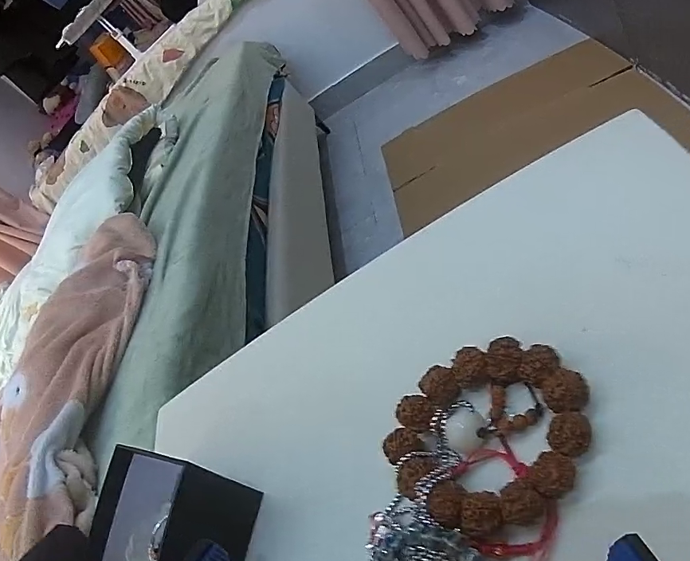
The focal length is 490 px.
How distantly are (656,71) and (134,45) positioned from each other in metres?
1.69

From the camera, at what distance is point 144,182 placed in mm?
924

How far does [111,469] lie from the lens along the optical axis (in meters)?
0.30

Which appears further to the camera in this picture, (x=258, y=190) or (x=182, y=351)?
(x=258, y=190)

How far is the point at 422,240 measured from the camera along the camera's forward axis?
12.33 inches

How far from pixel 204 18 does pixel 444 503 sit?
1738 mm

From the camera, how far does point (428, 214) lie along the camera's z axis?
1081mm

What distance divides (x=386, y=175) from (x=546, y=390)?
1152mm

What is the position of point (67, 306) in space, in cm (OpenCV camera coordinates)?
(-39.1, 1.3, 61.3)

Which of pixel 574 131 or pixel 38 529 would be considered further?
pixel 574 131

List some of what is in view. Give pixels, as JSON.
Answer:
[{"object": "brown bead bracelet", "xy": [489, 437]}]

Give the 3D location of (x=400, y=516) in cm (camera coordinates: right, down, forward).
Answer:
(2.4, 10.9, 20.8)

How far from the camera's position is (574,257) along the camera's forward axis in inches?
9.15

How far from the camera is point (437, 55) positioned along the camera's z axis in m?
1.59

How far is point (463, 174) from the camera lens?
3.589 feet

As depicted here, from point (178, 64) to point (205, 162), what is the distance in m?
1.01

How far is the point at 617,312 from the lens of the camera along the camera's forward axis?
20.0 cm

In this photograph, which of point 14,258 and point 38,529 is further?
point 14,258
